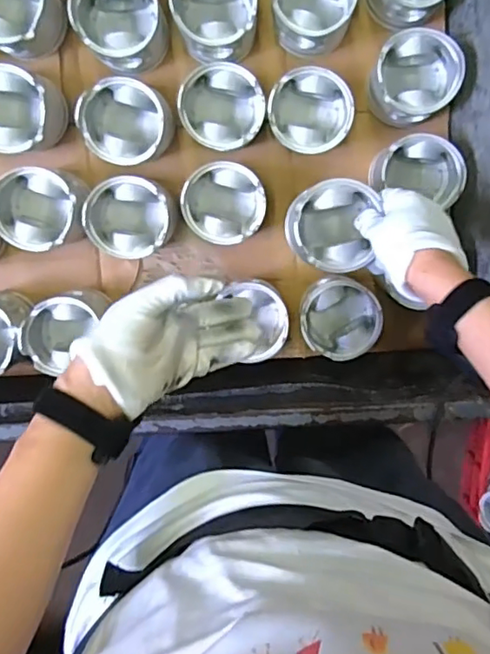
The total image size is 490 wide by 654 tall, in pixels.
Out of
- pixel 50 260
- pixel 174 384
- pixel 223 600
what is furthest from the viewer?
pixel 50 260

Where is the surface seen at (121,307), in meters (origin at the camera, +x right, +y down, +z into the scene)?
(-0.093, -0.016, 0.437)

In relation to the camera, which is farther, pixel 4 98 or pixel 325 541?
pixel 4 98

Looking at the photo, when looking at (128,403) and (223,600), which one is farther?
(128,403)

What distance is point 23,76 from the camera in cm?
59.7

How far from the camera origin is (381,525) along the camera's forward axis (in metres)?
0.382

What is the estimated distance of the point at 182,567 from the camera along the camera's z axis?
376 mm

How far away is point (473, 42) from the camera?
59.0 cm

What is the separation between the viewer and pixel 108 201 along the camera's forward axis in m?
0.674

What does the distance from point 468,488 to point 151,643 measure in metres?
1.038

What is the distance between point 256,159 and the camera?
2.277 ft

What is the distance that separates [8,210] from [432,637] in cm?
60.6

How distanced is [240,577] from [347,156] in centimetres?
50.8

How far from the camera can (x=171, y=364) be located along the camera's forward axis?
463 mm

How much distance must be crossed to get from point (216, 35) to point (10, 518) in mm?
505

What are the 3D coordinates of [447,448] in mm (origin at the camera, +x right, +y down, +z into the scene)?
(457, 269, 1289)

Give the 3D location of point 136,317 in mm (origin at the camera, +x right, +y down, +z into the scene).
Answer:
(-80, -9, 433)

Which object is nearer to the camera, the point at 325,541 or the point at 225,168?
the point at 325,541

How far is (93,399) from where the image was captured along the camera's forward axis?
414 mm

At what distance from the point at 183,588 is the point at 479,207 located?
0.495 meters

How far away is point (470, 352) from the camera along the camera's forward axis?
429 mm

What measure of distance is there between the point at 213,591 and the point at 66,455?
13.2 centimetres

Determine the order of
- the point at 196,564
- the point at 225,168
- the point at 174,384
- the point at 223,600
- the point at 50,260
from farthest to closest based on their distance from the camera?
the point at 50,260 → the point at 225,168 → the point at 174,384 → the point at 196,564 → the point at 223,600
